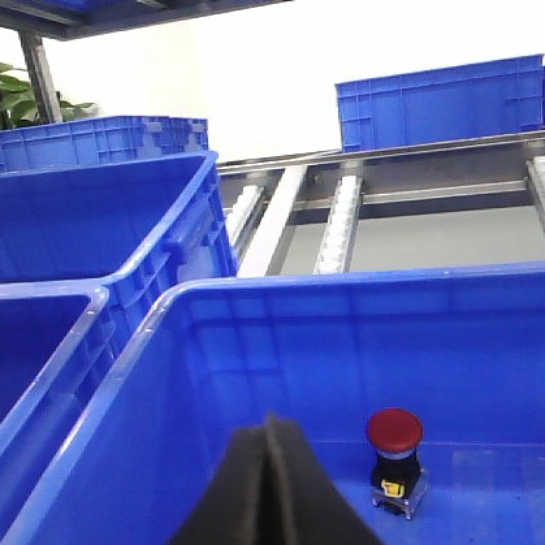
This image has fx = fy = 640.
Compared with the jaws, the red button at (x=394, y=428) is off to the right.
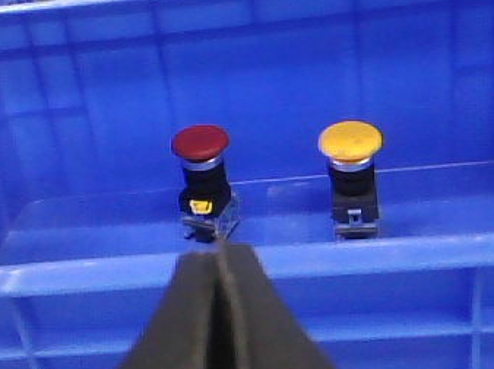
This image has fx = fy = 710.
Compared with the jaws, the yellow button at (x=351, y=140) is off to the right.
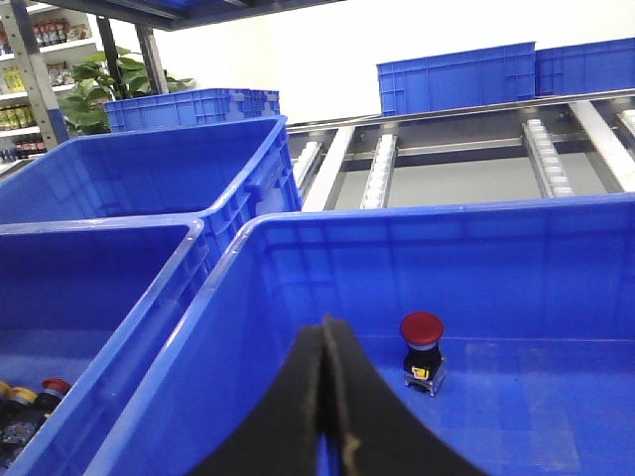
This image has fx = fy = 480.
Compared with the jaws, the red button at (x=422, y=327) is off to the right.
